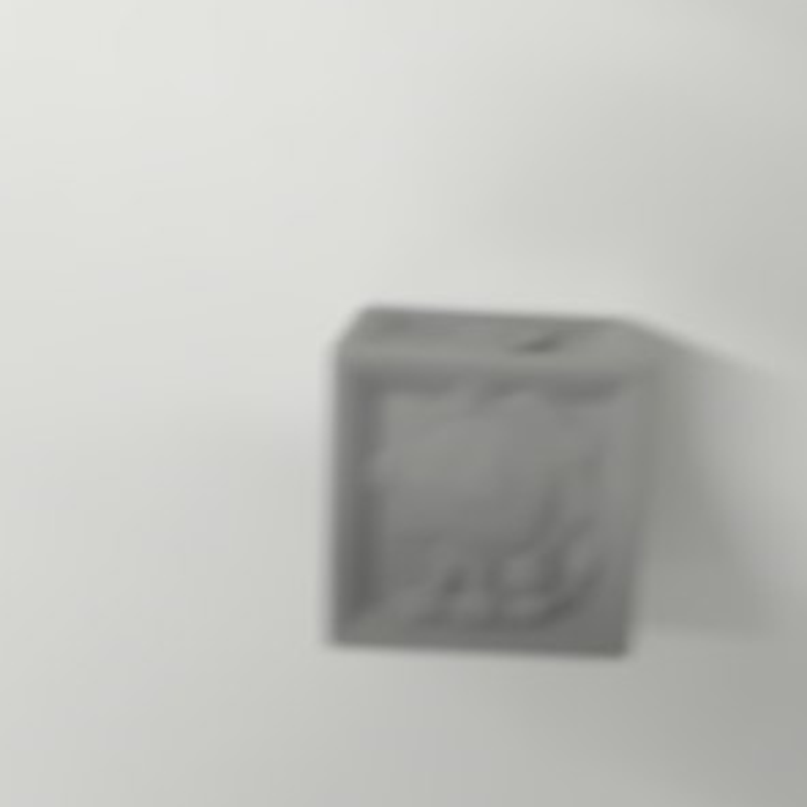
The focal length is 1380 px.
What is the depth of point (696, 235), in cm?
27.0
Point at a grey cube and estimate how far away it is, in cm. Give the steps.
Location: (494, 443)
Edge pixels: (336, 475), (647, 488)
Apparent size = √((647 − 336)² + (488 − 475)²) = 311 px
Real size ≈ 5.3 cm
Distance = focal length × real size ÷ apparent size = 1380 × 5.3 ÷ 311 = 23.5 cm
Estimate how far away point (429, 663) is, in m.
0.295
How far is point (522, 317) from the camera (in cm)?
27.4
